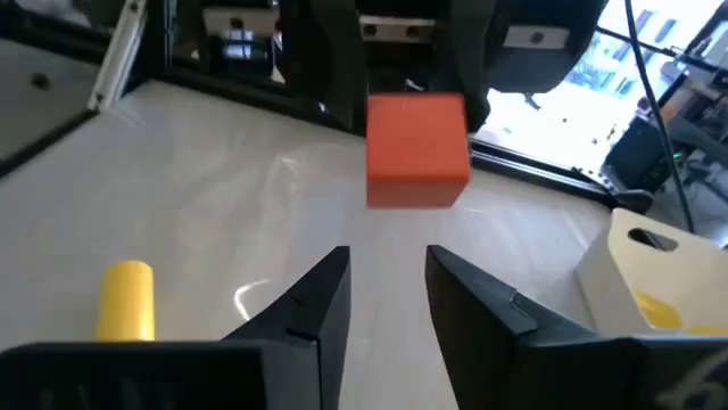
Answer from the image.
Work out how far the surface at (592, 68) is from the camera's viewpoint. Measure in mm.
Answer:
I'd say 4086 millimeters.
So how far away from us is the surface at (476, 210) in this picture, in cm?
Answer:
Looks like 47.5 centimeters.
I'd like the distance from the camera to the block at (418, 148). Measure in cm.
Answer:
Maybe 10.9 centimeters.
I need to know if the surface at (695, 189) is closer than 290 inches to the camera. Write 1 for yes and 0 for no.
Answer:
1
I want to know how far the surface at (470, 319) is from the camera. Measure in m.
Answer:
It's roughly 0.074 meters from the lens.
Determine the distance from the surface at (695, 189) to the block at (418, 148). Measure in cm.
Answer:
Somewhere around 398.9 centimeters.
